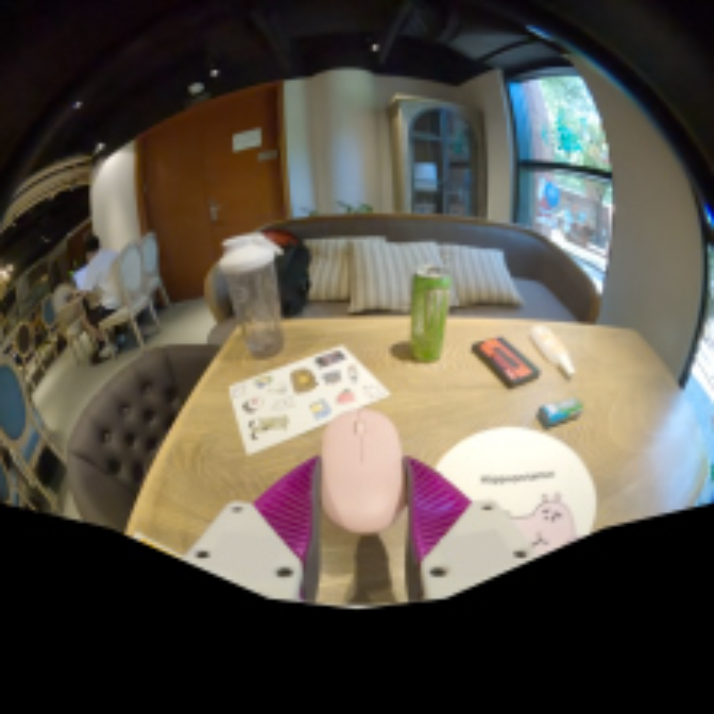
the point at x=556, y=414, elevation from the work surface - 1.9 centimetres
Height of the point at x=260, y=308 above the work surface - 9.9 centimetres
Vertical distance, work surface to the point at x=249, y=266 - 17.5 centimetres
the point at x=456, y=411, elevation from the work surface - 0.0 centimetres
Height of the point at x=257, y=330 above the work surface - 5.9 centimetres
